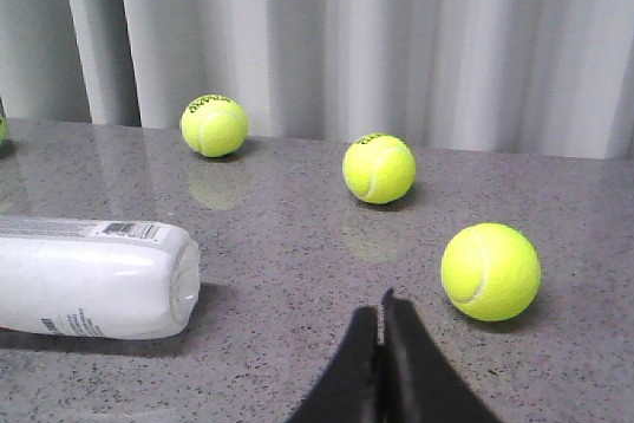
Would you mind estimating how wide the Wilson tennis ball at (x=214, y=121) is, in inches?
2.7 inches, roughly.
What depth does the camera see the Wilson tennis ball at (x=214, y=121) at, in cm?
It's 60.2 centimetres away.
